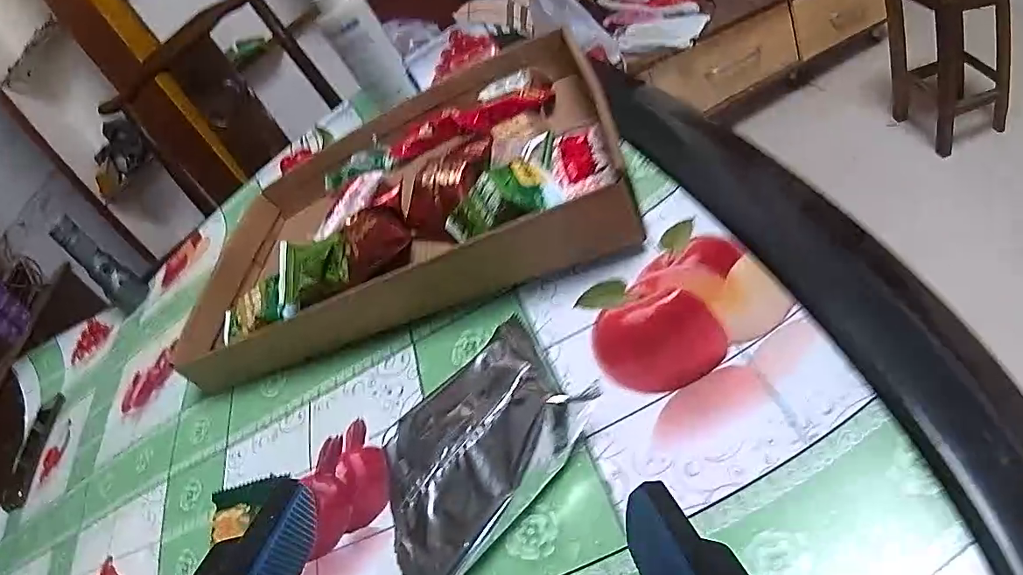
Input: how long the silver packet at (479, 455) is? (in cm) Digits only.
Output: 9.1
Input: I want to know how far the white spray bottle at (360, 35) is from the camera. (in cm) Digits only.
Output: 39.0
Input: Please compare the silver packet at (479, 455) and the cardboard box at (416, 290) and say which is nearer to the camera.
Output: silver packet
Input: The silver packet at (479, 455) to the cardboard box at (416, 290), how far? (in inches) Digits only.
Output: 3.8
